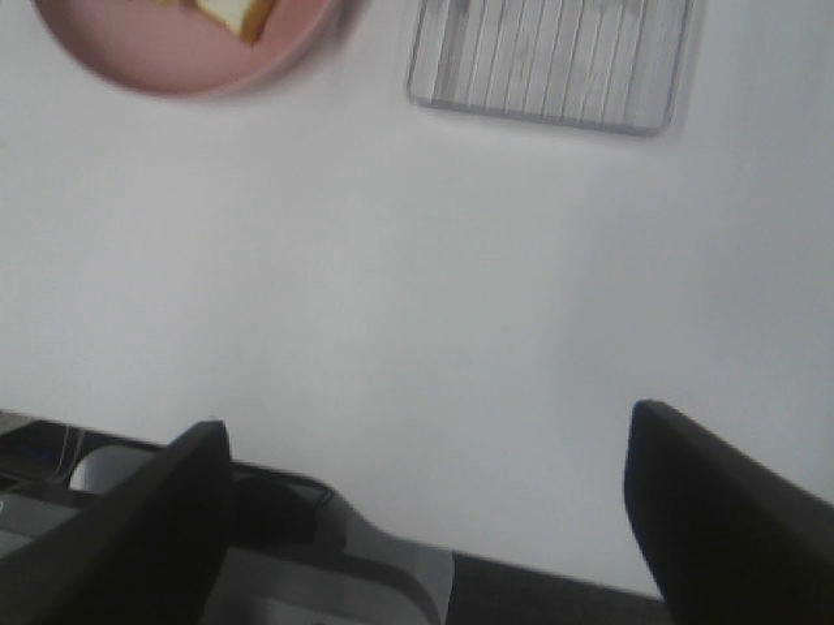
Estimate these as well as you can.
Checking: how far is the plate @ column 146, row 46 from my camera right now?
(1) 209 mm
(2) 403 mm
(2)

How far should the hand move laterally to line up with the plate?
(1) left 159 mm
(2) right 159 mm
(1)

